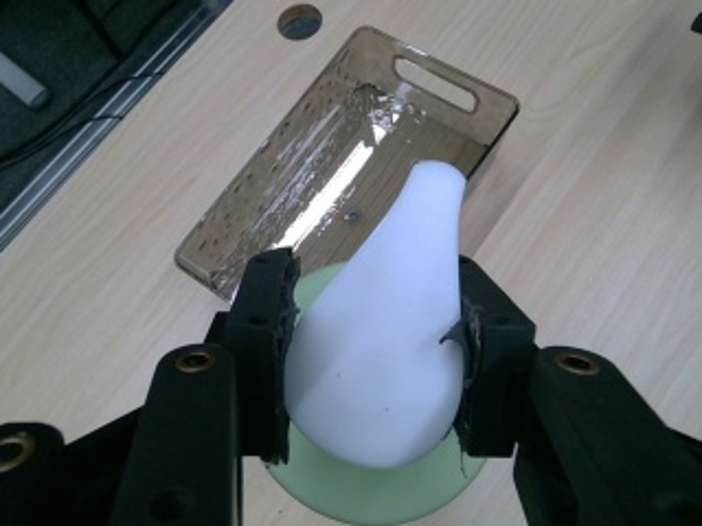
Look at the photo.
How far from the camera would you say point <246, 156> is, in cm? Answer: 47.3
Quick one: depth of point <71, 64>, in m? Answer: 1.321
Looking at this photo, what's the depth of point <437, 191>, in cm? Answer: 9.7
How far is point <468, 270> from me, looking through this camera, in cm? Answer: 10.5
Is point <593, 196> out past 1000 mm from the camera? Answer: nope
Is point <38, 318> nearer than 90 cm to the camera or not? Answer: yep
